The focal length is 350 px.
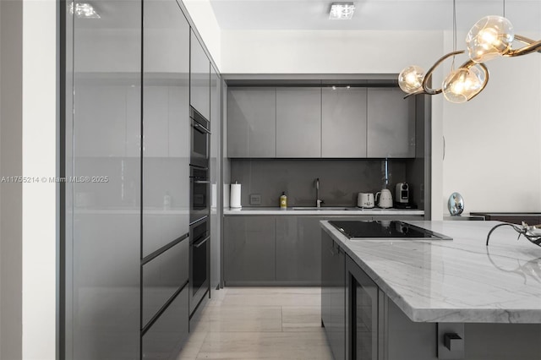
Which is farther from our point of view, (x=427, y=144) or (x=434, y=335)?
(x=427, y=144)

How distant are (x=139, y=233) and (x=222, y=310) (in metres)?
1.78

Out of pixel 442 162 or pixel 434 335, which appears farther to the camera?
pixel 442 162

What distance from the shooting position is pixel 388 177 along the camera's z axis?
4.23 metres

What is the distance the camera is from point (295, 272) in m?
3.78

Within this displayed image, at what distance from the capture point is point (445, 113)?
4219mm

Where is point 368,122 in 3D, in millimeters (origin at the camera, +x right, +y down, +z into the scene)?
(1086, -644, 3912)

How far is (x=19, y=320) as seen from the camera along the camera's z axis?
36.3 inches

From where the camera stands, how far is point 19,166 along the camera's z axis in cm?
92

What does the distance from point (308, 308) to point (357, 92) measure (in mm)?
2350

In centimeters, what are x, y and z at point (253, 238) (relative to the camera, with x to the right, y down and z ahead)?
(-19, 63, 376)

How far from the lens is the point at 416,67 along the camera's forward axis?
239cm

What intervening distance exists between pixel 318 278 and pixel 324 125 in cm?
167

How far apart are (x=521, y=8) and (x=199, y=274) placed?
3.77 m

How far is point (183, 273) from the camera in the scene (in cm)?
228

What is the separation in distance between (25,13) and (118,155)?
57 centimetres

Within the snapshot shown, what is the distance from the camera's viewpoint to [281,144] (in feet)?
12.9

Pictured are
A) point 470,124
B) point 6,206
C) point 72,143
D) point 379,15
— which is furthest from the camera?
point 470,124

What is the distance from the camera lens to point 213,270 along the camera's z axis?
3.39 metres

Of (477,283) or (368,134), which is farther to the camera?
(368,134)

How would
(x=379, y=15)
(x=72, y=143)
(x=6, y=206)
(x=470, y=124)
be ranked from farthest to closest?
(x=470, y=124) → (x=379, y=15) → (x=72, y=143) → (x=6, y=206)

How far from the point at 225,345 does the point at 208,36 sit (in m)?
2.50

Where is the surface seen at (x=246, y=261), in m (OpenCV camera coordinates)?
(-0.26, 0.88, 3.78)
